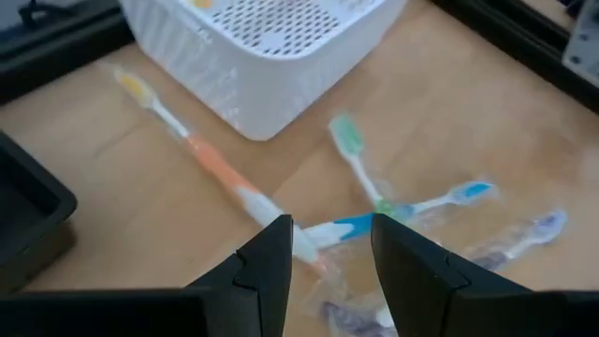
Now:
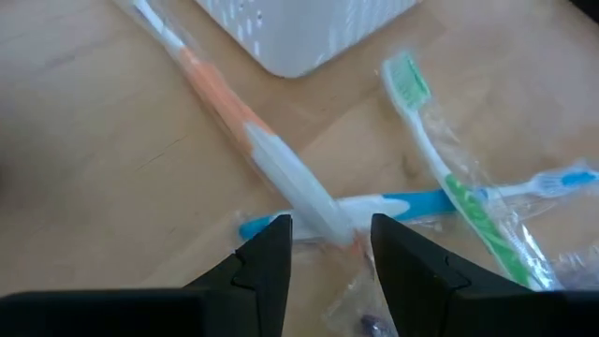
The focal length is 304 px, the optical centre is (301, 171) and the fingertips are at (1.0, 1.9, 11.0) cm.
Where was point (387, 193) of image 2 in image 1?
[337, 219]
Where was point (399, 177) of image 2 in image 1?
[347, 205]
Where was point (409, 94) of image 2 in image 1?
[349, 144]
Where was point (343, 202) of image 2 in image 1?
[307, 230]
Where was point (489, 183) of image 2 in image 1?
[414, 200]
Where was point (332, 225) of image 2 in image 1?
[301, 247]
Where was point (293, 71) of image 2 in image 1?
[264, 136]
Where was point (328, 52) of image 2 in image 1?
[289, 119]
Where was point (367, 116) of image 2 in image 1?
[321, 161]
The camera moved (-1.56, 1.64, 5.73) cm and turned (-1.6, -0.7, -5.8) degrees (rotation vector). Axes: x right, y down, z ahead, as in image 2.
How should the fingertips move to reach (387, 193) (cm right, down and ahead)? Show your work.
In image 1: (337, 219)
Lens distortion: small
With the camera's turn undone = (337, 219) rotated by (1.6, 0.7, 5.8) degrees = (336, 214)
Parallax in x = 336 - 387 = -51 px
Pixels from centre = 336 - 301 = 35 px
Depth = (focal length * move right - pixels from centre * move ahead) / parallax = (304 * (-1.56) - 35 * 5.73) / (-51) = (-474.24 - 200.55) / (-51) = -674.79 / (-51) = 13.2 cm
Right of the camera = (x - centre x) * depth / focal length = (387 - 301) * 13.2 / 304 = 3.7 cm
Down from the camera = (y - centre y) * depth / focal length = (193 - 171) * 13.2 / 304 = 1.0 cm
From the fingertips = (right, down, depth) - fingertips = (3.7, 1.0, 13.2) - (1.0, 1.9, 11.0) = (2.7, -0.9, 2.2) cm
Would closing now pinch that exact spot? no
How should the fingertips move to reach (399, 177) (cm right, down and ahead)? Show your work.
In image 1: (347, 205)
Lens distortion: small
With the camera's turn undone = (347, 205) rotated by (1.6, 0.7, 5.8) degrees = (347, 201)
Parallax in x = 347 - 399 = -52 px
Pixels from centre = 347 - 301 = 46 px
Depth = (focal length * move right - pixels from centre * move ahead) / parallax = (304 * (-1.56) - 46 * 5.73) / (-52) = (-474.24 - 263.58) / (-52) = -737.82 / (-52) = 14.2 cm
Right of the camera = (x - centre x) * depth / focal length = (399 - 301) * 14.2 / 304 = 4.6 cm
Down from the camera = (y - centre y) * depth / focal length = (177 - 171) * 14.2 / 304 = 0.3 cm
From the fingertips = (right, down, depth) - fingertips = (4.6, 0.3, 14.2) - (1.0, 1.9, 11.0) = (3.6, -1.6, 3.2) cm
Would closing now pinch that exact spot? no
